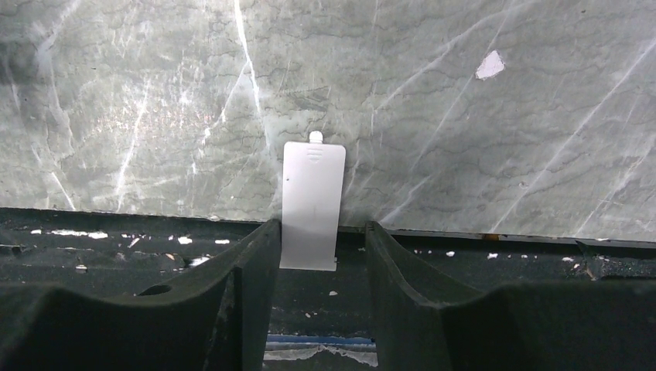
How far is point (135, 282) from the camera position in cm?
15.9

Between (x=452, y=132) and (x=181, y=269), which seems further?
(x=181, y=269)

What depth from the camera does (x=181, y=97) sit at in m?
0.122

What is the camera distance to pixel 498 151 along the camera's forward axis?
5.35 inches

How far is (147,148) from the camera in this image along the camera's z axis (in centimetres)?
13.0

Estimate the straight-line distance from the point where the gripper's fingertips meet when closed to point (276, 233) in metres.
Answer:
0.026

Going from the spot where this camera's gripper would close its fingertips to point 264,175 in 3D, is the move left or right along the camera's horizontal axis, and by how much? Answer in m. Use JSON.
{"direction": "left", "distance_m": 0.023}

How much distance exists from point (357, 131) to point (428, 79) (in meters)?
0.032

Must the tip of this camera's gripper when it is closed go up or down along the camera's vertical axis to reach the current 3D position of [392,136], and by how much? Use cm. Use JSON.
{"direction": "up", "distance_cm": 3.7}

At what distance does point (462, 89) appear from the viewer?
124 millimetres

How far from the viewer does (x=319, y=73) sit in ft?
0.393

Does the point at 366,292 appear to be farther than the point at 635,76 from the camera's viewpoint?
Yes

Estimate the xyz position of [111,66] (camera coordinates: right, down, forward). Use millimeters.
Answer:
(-78, -41, 116)

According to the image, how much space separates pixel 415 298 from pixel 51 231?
0.161 metres

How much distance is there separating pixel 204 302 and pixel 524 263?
15.4cm

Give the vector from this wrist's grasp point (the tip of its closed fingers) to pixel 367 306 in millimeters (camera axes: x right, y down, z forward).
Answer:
(23, 44, 22)

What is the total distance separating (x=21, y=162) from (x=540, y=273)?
0.234m

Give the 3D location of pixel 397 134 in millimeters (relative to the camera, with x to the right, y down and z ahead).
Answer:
(25, -19, 131)

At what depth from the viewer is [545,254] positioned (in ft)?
0.526

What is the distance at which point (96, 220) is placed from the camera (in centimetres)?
14.6

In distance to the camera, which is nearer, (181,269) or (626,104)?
(626,104)

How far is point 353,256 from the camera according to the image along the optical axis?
0.157 meters

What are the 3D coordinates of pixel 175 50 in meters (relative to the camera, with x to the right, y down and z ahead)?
(-0.054, -0.046, 0.115)

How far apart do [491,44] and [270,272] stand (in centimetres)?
11.2

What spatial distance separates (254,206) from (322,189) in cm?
3.0
